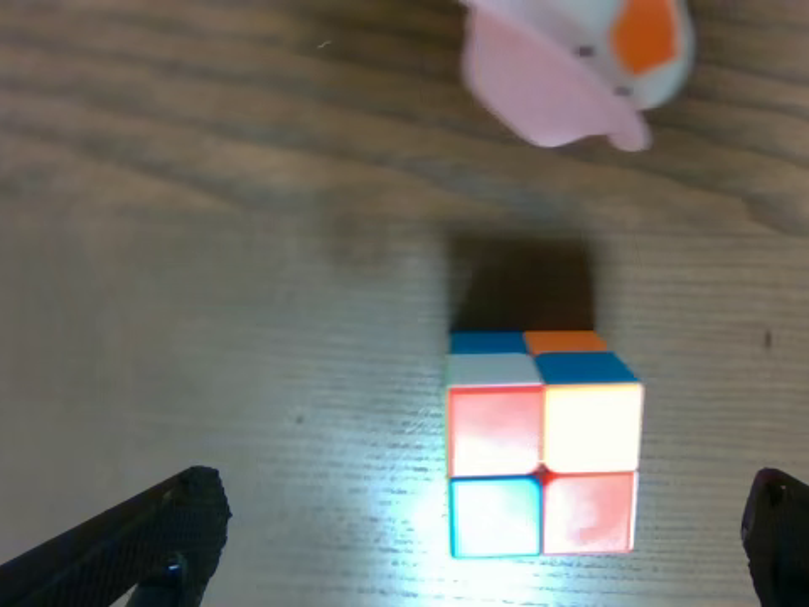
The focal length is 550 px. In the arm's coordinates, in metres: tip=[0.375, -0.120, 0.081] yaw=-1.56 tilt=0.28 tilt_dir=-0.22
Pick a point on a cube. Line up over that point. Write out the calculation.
Cube: pixel (540, 445)
Going straight down, the gripper lands at: (460, 411)
Gap right in the image ≈ 0.020 m
Gap up in the image ≈ -0.010 m
Image right, in the arm's axes = (cos(yaw), sin(yaw)) = (cos(-1.56), sin(-1.56)) = (0.011, -1.000)
Image up, in the arm's axes = (-sin(yaw), cos(yaw)) = (1.000, 0.011)
Move = gap right * image right + gap up * image up = 0.020 * (0.011, -1.000) + (-0.010) * (1.000, 0.011) = (-0.010, -0.020) m
Goal = tip + move = (0.375, -0.120) + (-0.010, -0.020) = (0.365, -0.140) m
Length of the move = sqrt((-0.010)^2 + (-0.020)^2) = 0.022 m
Lined up already (within 0.02 m)? 0.022 >= 0.02, so no
